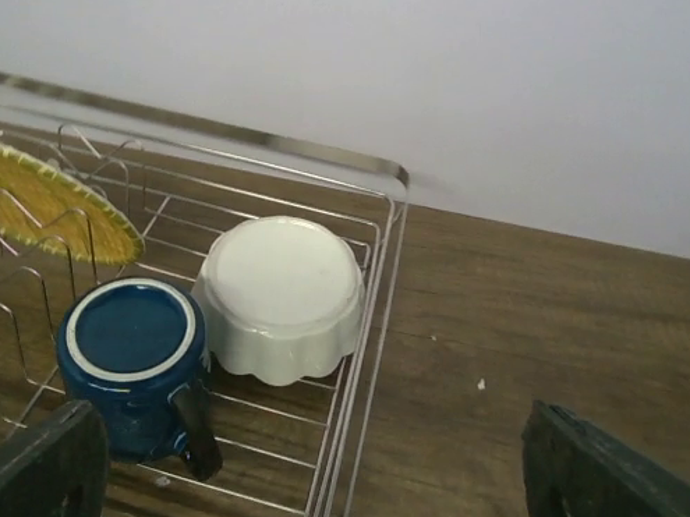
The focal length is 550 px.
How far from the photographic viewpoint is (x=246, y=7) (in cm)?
44.5

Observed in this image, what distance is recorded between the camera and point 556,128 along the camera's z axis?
49.2 cm

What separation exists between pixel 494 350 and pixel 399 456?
0.432 feet

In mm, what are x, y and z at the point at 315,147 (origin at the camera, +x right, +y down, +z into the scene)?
(-24, -92, 445)

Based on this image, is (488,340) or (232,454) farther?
(488,340)

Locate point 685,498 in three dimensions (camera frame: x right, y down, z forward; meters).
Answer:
(0.038, 0.027, 0.065)

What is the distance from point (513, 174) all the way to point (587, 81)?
10.9 cm

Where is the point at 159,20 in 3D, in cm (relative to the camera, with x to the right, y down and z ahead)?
(-16.4, -21.1, 46.2)

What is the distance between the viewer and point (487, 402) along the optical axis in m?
0.436

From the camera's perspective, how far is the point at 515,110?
0.484 m

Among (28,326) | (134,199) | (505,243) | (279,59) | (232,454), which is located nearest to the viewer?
(232,454)

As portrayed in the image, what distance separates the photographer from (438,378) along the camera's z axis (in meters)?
0.444

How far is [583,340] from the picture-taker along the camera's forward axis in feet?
1.615

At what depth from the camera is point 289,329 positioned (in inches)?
14.58

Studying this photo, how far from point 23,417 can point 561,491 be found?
389 millimetres

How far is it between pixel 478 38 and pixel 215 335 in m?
0.312

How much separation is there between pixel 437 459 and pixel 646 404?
18.8 centimetres

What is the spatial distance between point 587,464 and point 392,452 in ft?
1.113

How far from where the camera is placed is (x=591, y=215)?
55.8cm

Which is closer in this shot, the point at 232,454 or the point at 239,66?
the point at 232,454

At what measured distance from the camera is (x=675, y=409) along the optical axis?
18.06 inches

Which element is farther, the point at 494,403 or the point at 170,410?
the point at 494,403

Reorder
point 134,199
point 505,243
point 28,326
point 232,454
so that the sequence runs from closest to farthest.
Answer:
point 232,454 < point 28,326 < point 134,199 < point 505,243
